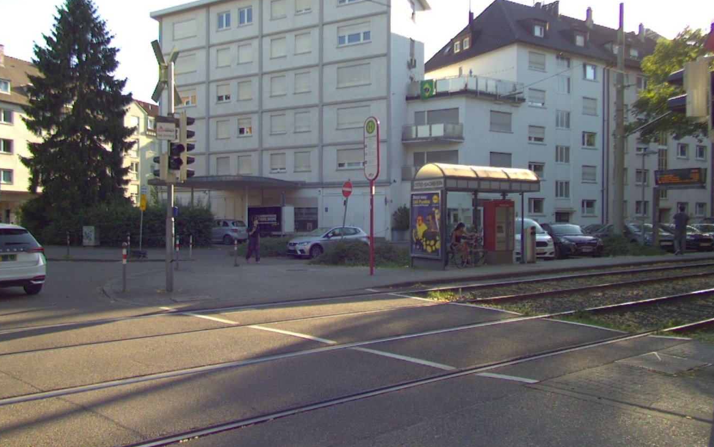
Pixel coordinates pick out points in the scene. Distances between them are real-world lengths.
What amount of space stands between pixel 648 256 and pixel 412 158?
20724 mm

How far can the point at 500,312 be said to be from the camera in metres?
9.05

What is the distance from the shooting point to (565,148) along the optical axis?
46335 mm

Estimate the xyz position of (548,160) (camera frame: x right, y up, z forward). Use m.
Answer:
(14.83, 4.84, 44.51)

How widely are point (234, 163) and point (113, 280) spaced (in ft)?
97.4

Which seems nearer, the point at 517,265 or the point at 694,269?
the point at 517,265

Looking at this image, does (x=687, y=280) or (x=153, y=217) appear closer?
(x=687, y=280)

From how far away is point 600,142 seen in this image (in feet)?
158

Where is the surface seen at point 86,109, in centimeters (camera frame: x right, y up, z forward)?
(-1542, 636, 2895)

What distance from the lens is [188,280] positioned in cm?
1319

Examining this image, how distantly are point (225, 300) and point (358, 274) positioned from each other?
213 inches

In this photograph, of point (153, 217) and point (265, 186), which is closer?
point (153, 217)

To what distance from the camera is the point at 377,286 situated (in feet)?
39.1

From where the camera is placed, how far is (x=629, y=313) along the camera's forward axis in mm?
10340

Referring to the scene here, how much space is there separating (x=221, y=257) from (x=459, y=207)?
39.4ft

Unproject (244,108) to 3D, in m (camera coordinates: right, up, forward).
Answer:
(-9.06, 8.92, 42.01)

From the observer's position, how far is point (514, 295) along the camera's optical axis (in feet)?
41.6

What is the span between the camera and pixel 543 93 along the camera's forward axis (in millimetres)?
44414

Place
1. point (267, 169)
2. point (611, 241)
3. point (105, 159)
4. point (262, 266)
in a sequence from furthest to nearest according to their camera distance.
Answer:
1. point (267, 169)
2. point (105, 159)
3. point (611, 241)
4. point (262, 266)

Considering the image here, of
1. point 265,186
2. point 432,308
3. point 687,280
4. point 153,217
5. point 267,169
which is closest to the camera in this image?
point 432,308

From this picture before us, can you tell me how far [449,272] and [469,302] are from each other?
4.52 metres

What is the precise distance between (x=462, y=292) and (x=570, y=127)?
3818cm

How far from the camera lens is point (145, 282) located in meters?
12.4
